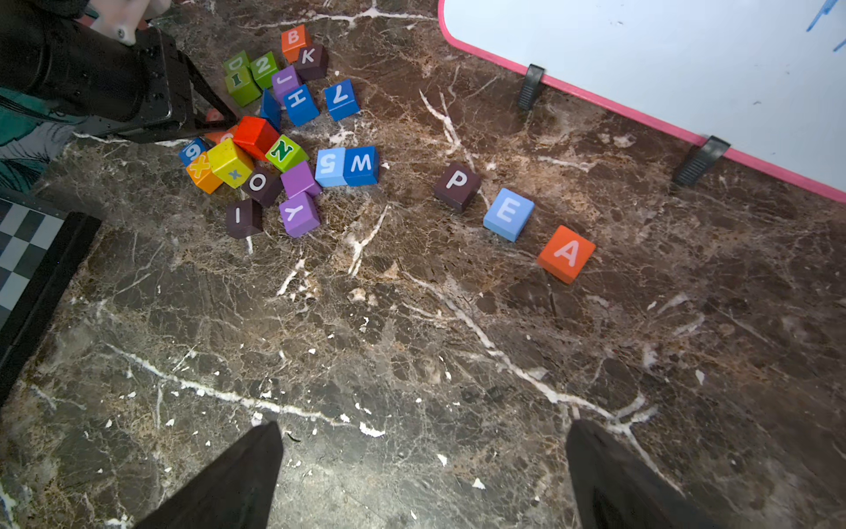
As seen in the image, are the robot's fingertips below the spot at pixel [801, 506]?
No.
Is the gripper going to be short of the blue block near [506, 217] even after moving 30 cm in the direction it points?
No.
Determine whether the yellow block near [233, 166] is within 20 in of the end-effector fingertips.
Yes.
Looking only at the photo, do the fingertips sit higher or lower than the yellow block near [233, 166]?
Lower.
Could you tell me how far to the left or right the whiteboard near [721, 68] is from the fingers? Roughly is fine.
Right: 20 cm.
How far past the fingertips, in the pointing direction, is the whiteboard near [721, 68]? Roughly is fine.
About 17 cm.
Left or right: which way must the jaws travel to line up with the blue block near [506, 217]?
Right.
